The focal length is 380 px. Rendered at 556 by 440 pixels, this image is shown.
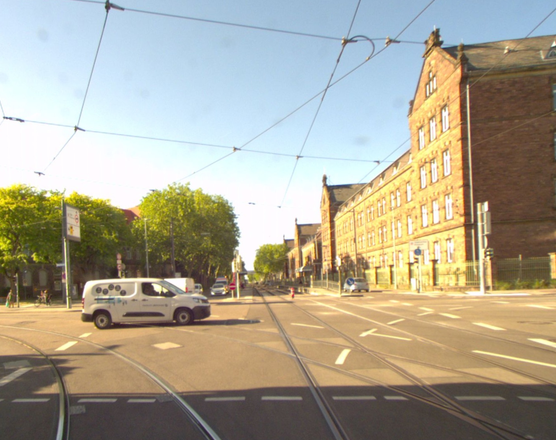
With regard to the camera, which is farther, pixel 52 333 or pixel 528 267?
pixel 528 267

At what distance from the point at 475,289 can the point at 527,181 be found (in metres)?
9.75

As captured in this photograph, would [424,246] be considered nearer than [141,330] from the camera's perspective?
No

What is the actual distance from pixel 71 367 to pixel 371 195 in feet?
192

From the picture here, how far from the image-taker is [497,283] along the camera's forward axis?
104ft

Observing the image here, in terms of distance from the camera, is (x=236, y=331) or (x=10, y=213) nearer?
(x=236, y=331)

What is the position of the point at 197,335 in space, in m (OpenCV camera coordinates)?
(-2.49, 3.48, 10.97)

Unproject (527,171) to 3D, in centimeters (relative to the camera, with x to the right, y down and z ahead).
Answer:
(1884, -334, 3541)

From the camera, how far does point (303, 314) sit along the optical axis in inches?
659

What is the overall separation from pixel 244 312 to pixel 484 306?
10639 mm

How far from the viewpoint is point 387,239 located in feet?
186

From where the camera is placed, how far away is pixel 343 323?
13370mm

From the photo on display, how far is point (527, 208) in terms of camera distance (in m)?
35.0

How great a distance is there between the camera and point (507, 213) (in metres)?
34.8

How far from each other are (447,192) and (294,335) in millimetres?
30429

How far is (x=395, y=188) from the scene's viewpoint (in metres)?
53.2

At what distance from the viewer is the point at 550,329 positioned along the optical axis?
11.5m

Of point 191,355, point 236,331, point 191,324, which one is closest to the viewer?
point 191,355

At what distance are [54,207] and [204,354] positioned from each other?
39.0 m

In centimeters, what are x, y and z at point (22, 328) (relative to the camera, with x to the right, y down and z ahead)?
(-1122, 458, 1449)

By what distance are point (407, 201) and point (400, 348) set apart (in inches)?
1667

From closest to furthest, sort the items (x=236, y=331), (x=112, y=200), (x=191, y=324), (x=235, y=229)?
1. (x=236, y=331)
2. (x=191, y=324)
3. (x=112, y=200)
4. (x=235, y=229)

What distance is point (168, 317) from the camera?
12.7 meters
